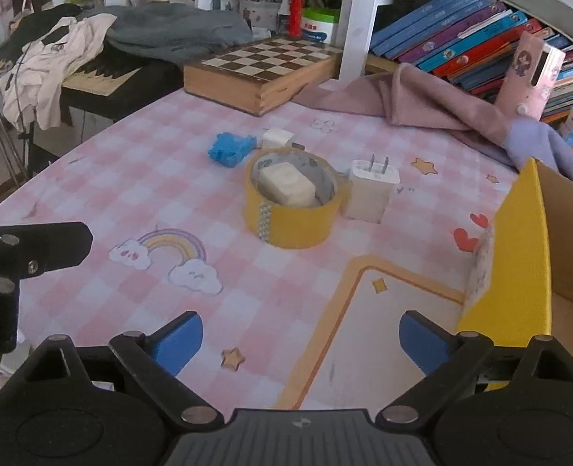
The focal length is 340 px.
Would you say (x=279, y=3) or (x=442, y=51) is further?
(x=279, y=3)

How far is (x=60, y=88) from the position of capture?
504 millimetres

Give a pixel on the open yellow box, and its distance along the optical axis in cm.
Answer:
[522, 259], 17.7 cm

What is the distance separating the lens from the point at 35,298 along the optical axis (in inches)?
9.05

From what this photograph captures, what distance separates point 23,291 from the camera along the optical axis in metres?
0.232

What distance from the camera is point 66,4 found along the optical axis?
1.980 feet

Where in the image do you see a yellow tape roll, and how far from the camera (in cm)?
(292, 211), 26.8 cm

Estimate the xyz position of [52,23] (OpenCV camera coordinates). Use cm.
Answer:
(-57.7, -50.8, 57.0)

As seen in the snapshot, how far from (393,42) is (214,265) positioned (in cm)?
55.7

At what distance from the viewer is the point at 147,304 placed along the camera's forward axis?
24.4 centimetres

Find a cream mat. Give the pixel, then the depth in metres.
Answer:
(380, 332), 0.245 metres

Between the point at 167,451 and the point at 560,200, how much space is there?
0.324 metres

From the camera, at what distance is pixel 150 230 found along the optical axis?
11.60 inches

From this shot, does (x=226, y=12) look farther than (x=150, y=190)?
Yes

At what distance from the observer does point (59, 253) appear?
0.112 m

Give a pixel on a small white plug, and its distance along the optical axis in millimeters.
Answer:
(278,139), 371 millimeters

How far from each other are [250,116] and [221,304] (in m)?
0.293

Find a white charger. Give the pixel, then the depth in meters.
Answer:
(370,194), 0.304 meters

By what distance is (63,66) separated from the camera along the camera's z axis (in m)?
0.491

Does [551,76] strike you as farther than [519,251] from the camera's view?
Yes

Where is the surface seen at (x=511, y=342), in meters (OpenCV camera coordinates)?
(0.115, 0.057, 0.142)

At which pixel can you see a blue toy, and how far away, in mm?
[228, 148], 358 mm

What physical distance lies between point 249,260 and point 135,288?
97 millimetres
